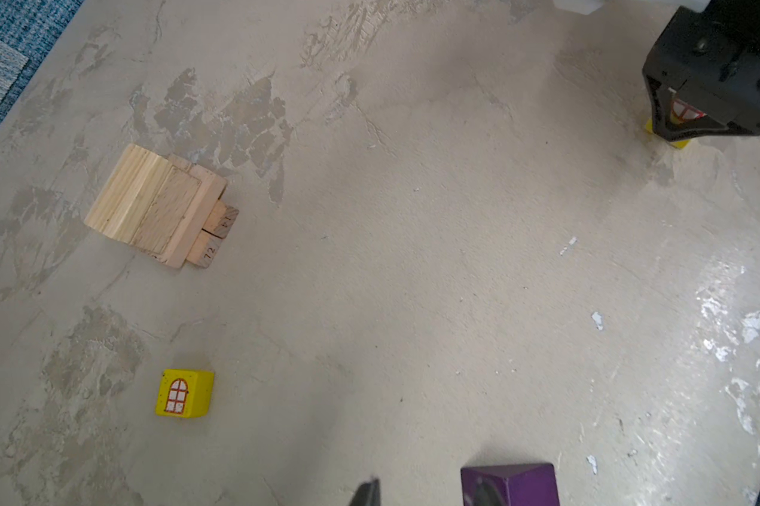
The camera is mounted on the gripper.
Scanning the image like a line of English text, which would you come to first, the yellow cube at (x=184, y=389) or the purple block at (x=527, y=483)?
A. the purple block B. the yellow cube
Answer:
B. the yellow cube
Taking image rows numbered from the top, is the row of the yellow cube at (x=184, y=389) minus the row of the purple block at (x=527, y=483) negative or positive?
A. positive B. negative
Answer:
B. negative
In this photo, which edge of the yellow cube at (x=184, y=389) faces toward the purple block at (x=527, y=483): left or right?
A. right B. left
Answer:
A. right
